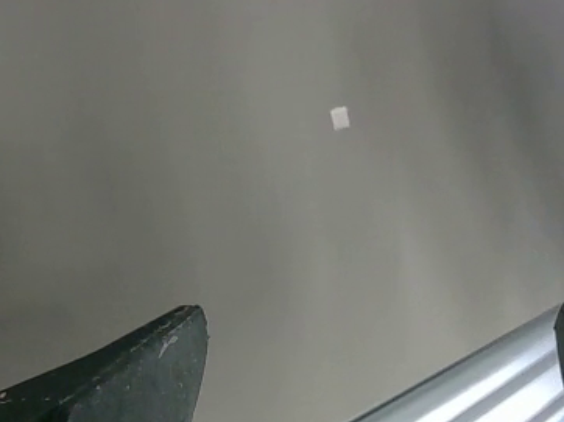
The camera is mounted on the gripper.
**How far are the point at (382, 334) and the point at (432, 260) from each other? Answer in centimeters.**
4

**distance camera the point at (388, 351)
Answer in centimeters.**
25

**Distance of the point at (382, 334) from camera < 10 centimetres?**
No

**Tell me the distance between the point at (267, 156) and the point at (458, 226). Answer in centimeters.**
11

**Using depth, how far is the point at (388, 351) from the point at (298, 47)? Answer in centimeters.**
13

